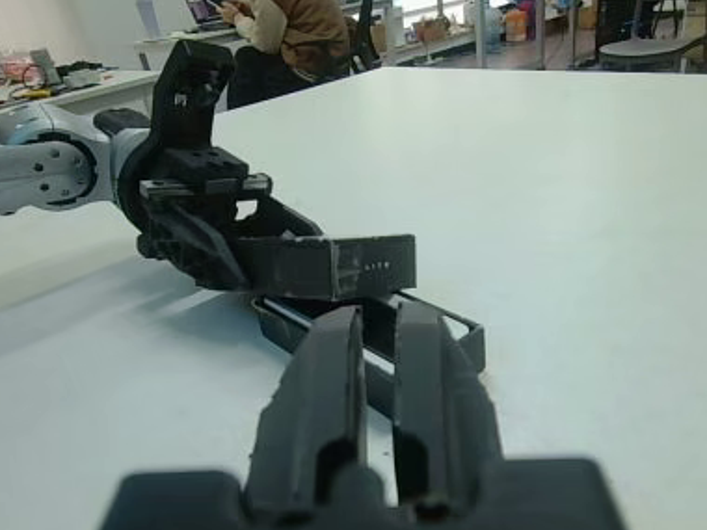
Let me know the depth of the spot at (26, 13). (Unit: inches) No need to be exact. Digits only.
126

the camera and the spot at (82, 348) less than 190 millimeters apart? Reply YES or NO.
NO

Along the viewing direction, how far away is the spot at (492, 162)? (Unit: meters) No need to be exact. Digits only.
0.50

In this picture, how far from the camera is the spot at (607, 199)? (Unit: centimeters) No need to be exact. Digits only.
38

